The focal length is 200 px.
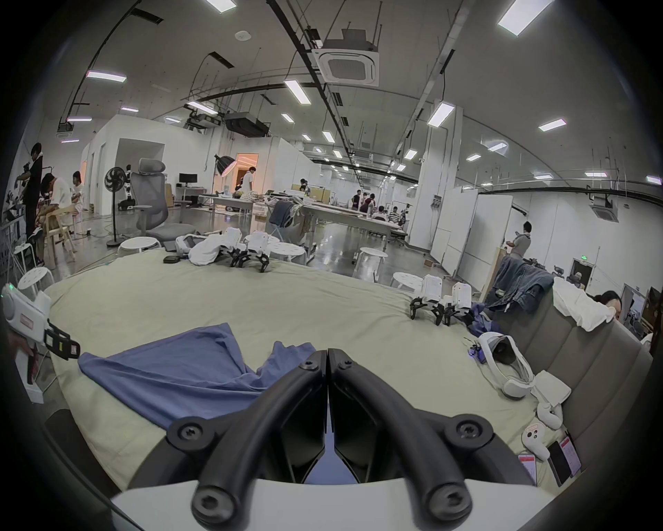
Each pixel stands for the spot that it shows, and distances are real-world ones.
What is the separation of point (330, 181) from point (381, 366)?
7.466 metres

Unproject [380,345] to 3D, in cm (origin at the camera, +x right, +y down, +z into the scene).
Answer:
(15.1, 24.5, 56.5)

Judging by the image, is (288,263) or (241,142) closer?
(288,263)

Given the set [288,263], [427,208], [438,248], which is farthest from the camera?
[427,208]

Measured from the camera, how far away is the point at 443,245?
13.686 ft

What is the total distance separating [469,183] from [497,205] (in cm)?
480.5

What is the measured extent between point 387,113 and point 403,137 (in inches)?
41.03

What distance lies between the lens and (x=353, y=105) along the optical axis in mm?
5495

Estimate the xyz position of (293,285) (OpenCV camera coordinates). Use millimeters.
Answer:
(-168, 84, 851)

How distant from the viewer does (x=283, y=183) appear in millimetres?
6736

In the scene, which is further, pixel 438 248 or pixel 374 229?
pixel 438 248

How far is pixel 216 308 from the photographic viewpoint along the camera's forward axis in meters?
0.556

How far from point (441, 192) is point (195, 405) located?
6551 mm

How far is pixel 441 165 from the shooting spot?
4919mm

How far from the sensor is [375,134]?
639.1 cm

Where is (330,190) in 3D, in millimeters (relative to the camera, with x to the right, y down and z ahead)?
(-59, -2865, 7087)

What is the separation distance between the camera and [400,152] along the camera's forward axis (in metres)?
6.544

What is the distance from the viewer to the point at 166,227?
147.0 cm

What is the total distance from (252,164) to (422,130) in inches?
245.65

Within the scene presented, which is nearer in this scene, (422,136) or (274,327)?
(274,327)

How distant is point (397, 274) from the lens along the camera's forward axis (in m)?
1.435

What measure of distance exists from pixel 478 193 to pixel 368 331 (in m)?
3.773

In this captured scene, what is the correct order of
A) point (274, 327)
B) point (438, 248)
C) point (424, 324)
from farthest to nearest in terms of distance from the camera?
point (438, 248)
point (424, 324)
point (274, 327)
